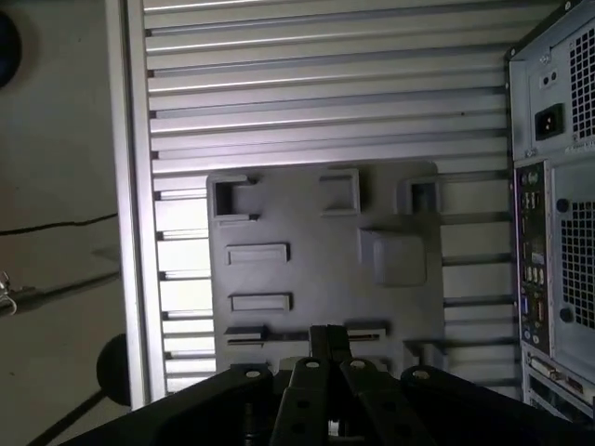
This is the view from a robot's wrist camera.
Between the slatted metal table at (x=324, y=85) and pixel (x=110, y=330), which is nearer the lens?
The slatted metal table at (x=324, y=85)
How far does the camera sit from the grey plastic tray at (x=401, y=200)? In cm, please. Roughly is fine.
32 cm
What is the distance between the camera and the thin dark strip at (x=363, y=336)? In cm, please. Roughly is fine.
33 cm
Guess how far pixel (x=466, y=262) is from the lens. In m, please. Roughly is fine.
0.35 m
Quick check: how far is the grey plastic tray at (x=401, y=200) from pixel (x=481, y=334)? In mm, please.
153 mm
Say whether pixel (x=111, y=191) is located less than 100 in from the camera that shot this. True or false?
True
